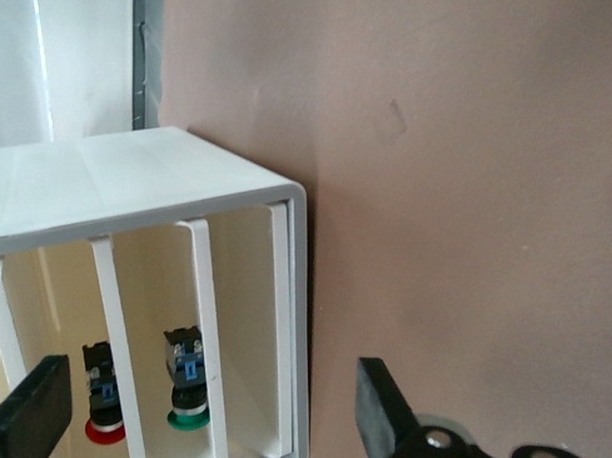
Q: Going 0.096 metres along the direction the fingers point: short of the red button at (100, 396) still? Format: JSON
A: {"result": true}
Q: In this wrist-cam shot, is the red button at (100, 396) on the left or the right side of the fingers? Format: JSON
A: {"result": "left"}
